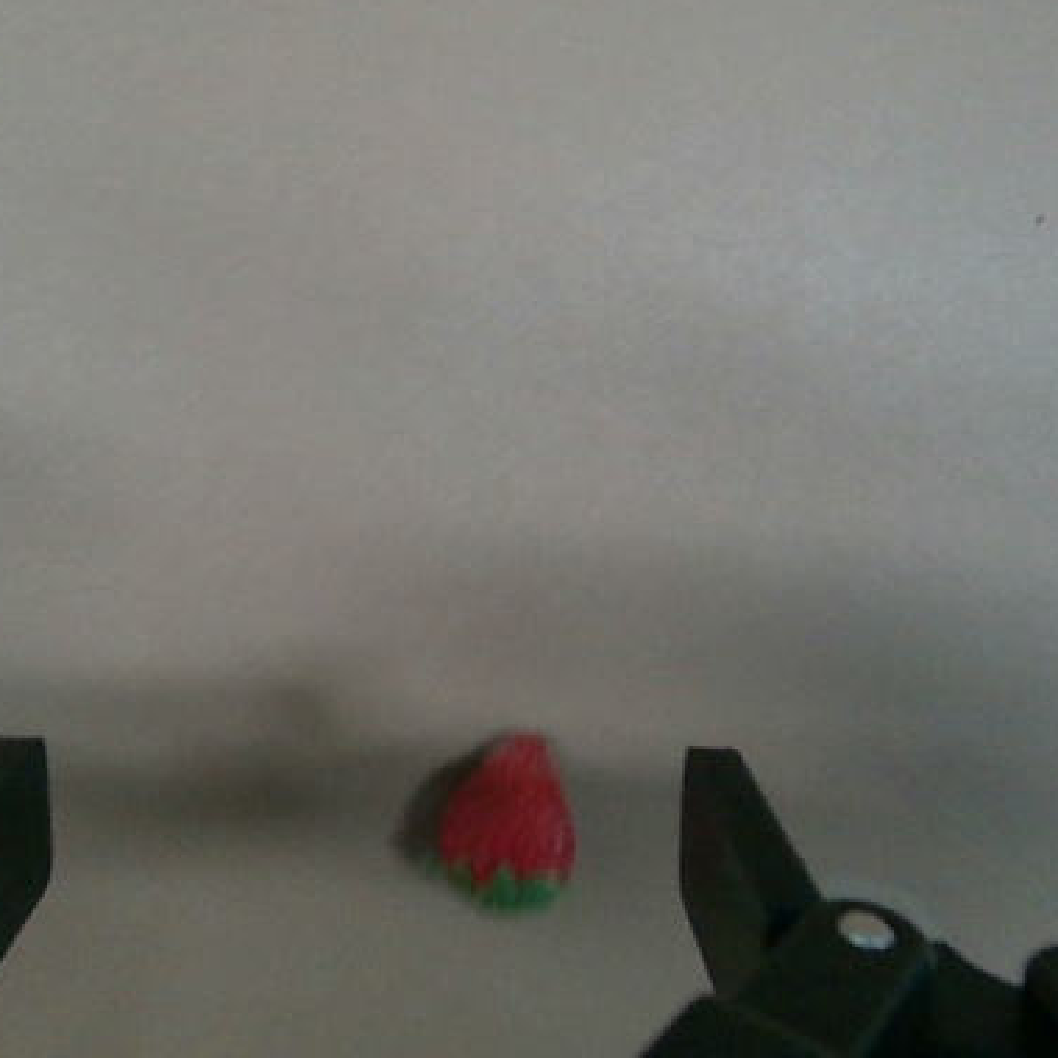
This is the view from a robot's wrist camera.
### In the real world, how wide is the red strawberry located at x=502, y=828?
2.8 cm

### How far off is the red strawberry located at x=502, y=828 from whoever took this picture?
22.6 cm

